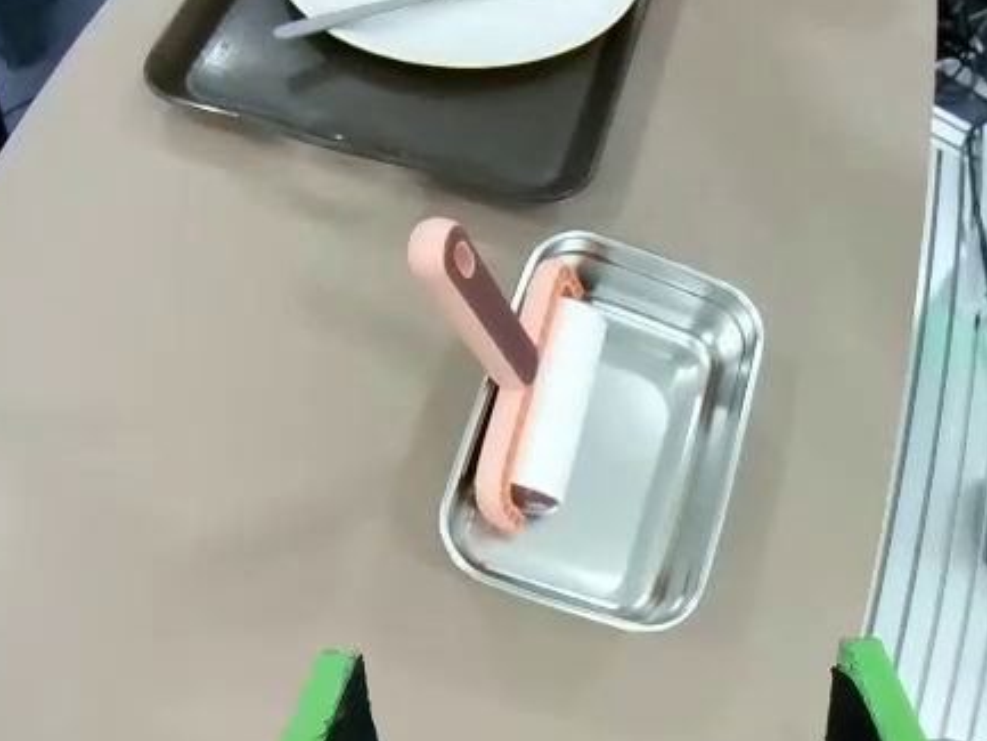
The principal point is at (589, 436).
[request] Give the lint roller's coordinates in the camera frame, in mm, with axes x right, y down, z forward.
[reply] -24, -38, 381
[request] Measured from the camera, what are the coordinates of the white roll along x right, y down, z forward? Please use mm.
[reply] -5, -48, 403
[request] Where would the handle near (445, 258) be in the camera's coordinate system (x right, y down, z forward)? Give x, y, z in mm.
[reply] -50, -63, 284
